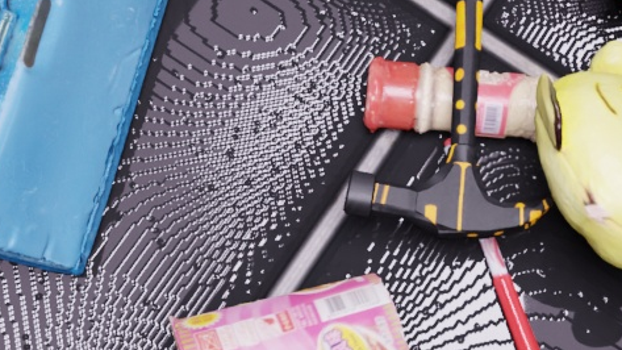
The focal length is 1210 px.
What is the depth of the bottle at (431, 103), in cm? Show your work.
Edge pixels: (366, 94), (536, 103)
Physical span ≈ 9.8 cm
Apparent span = sqrt((536 - 366)^2 + (103 - 94)^2) = 170 px
Distance = focal length * physical span / apparent span = 1210 * 9.8 / 170 = 69.8 cm
